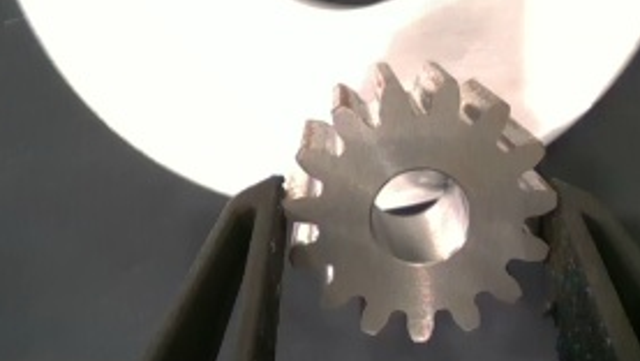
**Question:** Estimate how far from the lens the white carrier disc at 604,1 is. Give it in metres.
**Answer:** Around 0.152 m

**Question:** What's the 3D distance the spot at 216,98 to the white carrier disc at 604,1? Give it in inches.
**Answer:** Around 3.2 in

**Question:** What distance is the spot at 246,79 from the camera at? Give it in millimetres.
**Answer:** Around 159 mm

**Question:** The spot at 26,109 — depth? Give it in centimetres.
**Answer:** Around 17.0 cm

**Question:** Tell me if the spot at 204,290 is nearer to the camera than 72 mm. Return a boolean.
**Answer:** False

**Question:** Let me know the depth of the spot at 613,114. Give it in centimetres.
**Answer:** Around 16.6 cm

